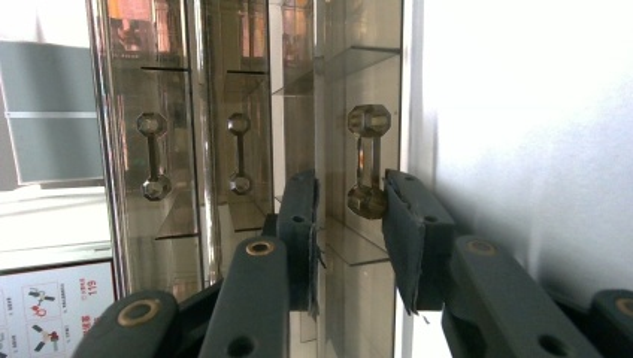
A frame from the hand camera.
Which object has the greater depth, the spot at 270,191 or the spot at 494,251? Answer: The spot at 270,191.
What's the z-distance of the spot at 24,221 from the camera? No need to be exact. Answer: About 131 centimetres.
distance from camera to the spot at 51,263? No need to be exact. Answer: About 117 centimetres.
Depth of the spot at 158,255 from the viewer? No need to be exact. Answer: About 14 centimetres.
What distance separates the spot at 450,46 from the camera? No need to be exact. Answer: About 9 centimetres.
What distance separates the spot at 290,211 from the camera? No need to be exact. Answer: About 8 centimetres.
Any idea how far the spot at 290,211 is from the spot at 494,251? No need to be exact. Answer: About 5 centimetres.
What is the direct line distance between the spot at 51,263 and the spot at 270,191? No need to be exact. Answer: About 142 centimetres.
